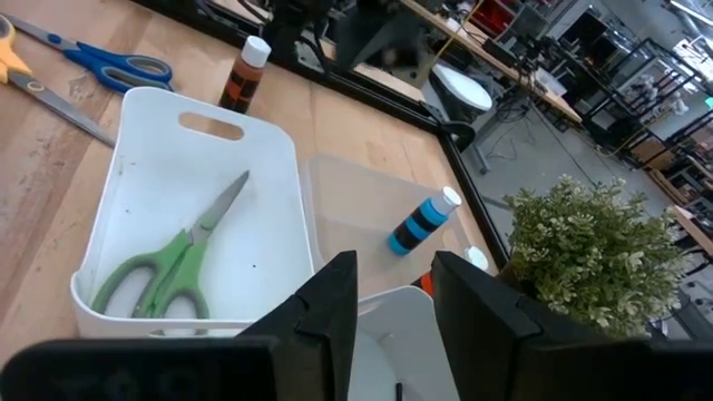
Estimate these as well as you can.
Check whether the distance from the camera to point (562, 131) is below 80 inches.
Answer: No.
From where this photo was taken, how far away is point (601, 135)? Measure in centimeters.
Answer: Approx. 420.5 centimeters.
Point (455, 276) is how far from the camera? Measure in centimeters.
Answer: Approx. 8.5 centimeters.
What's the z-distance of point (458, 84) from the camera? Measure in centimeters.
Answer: Approx. 200.8 centimeters.
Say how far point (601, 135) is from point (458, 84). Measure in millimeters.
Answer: Approx. 3185 millimeters.
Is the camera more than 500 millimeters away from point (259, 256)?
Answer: No.
